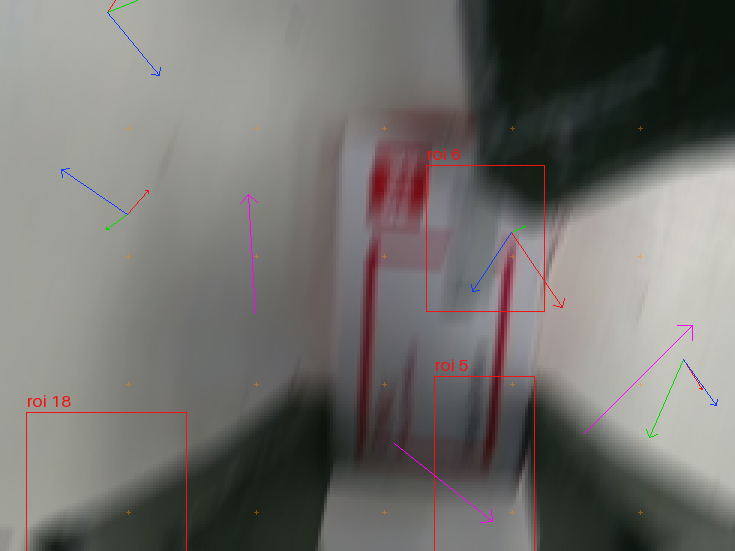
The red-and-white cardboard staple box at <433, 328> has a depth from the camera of 133 mm.
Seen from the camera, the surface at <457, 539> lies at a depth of 157 mm.
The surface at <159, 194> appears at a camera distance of 145 mm.
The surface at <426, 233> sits 130 mm from the camera.
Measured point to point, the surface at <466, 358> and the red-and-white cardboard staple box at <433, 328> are 8 mm apart.
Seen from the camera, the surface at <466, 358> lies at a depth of 133 mm.
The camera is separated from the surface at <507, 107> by 92 mm.
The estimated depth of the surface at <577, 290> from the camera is 143 mm.
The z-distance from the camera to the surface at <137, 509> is 85 mm.
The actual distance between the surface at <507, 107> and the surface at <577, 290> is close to 61 mm.
